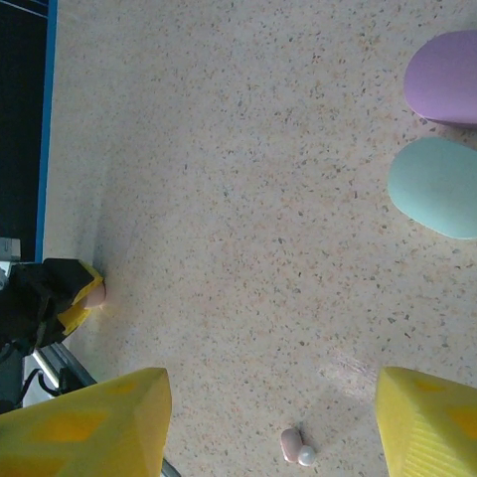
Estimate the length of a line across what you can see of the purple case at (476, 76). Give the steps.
Actual size ≈ 4.3 cm
Endpoints: (476, 30), (476, 127)
Size in the image = 127 - 30 = 97 px
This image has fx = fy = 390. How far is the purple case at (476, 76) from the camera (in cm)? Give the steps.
Depth = focal length · actual size / size in the image = 390 · 4.3 / 97 = 17.3 cm
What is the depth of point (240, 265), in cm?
31.4
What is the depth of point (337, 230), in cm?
25.0
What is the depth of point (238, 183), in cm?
31.5
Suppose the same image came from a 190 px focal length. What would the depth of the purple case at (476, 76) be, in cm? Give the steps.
Depth = focal length · actual size / size in the image = 190 · 4.3 / 97 = 8.4 cm
